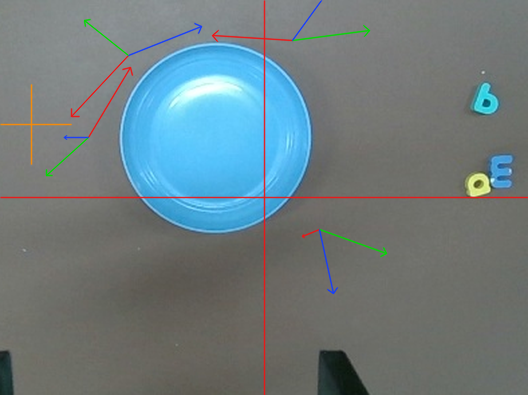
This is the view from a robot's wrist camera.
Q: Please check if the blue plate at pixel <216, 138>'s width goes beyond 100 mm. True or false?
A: true
